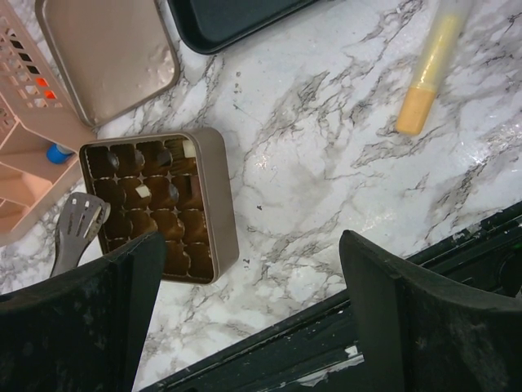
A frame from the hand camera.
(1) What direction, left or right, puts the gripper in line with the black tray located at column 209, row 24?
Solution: Left
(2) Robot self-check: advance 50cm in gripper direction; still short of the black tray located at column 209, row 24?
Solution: No
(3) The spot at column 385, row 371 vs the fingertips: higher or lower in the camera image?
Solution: Lower
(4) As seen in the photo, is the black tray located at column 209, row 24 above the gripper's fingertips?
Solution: Yes
